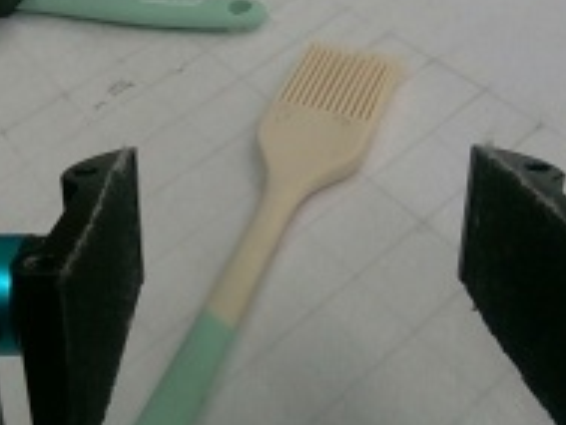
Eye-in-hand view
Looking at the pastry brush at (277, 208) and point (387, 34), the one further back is point (387, 34).
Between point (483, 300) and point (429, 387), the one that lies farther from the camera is point (429, 387).
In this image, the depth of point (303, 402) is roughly 14.7 cm.
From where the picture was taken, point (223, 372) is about 15.2 cm away.
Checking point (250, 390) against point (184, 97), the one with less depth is point (250, 390).
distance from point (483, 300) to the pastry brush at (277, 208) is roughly 7.8 cm
